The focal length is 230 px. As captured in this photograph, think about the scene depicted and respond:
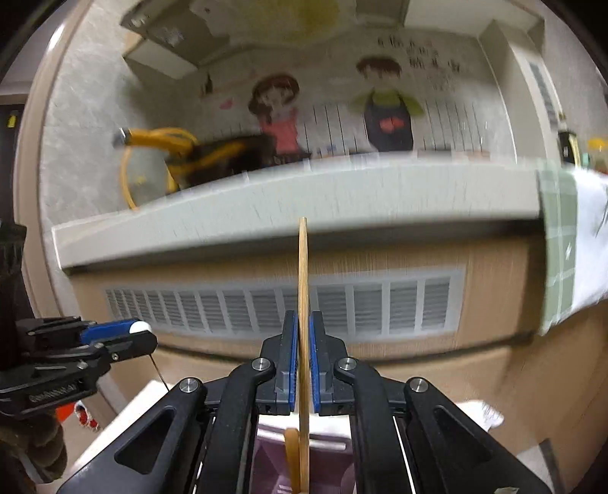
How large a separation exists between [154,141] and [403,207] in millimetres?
403

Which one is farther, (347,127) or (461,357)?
(347,127)

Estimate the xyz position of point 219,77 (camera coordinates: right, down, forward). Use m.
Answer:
(-0.344, -0.739, 0.702)

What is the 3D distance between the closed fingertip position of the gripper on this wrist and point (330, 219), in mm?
99

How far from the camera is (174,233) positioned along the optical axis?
0.233 m

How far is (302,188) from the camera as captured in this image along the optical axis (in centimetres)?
19.4

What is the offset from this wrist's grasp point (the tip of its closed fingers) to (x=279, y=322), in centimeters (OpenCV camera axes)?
(-2.7, 3.8, 13.0)

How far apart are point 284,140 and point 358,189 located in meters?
0.664

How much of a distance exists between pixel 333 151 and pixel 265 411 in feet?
2.549

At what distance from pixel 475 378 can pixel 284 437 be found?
268 millimetres

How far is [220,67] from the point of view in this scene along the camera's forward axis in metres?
0.688

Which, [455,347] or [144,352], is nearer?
[144,352]

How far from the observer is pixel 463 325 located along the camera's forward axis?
8.51 inches

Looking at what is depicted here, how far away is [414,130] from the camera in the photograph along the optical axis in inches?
25.17

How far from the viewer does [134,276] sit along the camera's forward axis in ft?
0.984

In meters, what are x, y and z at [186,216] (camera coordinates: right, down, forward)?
(-0.124, -0.043, 0.224)

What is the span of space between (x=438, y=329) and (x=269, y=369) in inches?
8.74

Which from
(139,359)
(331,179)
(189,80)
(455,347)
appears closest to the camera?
(331,179)

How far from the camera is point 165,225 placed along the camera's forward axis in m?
0.233

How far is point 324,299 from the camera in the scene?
9.49 inches

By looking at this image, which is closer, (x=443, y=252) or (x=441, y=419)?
(x=441, y=419)

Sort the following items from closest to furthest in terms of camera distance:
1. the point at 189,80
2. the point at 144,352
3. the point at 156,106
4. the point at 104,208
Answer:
the point at 144,352
the point at 104,208
the point at 156,106
the point at 189,80

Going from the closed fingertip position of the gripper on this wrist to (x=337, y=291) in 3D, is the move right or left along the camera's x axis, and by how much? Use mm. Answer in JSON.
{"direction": "right", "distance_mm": 34}

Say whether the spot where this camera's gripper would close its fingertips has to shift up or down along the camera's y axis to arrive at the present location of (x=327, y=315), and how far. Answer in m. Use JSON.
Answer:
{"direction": "down", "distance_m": 0.026}

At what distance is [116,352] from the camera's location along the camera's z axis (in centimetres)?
10.8

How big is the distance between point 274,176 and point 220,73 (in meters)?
0.905

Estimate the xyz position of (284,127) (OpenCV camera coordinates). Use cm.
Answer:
(-6.4, -45.4, 72.4)
